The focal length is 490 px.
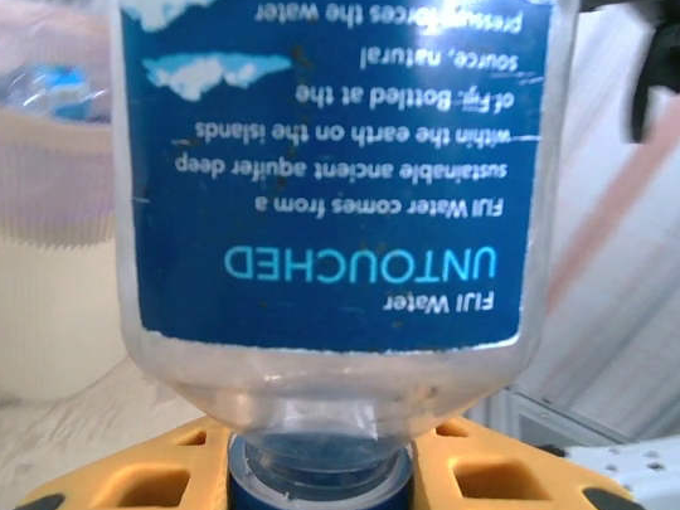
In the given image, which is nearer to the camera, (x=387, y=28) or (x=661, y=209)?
(x=387, y=28)

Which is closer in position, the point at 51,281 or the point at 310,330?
the point at 310,330

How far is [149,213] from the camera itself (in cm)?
5.5

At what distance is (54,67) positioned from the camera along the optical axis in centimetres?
38.6

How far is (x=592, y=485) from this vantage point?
0.07 metres

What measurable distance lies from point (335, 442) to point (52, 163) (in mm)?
309

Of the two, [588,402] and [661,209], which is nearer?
[661,209]

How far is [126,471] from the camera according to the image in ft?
0.21

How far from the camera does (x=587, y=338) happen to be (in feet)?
2.26

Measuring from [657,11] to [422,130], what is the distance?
0.713ft

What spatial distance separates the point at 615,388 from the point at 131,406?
640mm

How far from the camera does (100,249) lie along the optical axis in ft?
1.21

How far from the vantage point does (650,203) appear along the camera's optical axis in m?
0.59

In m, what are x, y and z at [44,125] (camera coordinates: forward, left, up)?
(0.283, 0.177, 0.078)

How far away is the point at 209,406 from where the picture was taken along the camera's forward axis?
61 millimetres

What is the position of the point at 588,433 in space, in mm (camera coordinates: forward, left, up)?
(715, -354, -255)

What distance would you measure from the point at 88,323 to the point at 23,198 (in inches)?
5.78

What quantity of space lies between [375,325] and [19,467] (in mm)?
476

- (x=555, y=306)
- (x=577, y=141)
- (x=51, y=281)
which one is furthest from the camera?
(x=555, y=306)

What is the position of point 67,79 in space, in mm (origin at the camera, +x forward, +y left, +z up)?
(391, 226, 145)

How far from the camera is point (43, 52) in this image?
0.48m

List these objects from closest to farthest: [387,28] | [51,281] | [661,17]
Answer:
[387,28]
[661,17]
[51,281]

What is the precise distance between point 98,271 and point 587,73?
0.54 m
